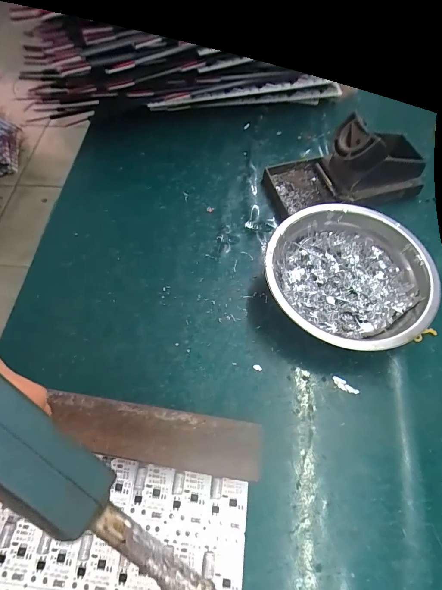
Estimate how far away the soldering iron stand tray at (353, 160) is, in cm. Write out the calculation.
Endpoints: (262, 183), (421, 157)
True size ≈ 15.4 cm
Size in pixels = √((421 - 262)² + (183 - 157)²) = 161 px
Focal length ≈ 310 px
Depth = focal length × true size / size in pixels = 310 × 15.4 / 161 = 29.7 cm
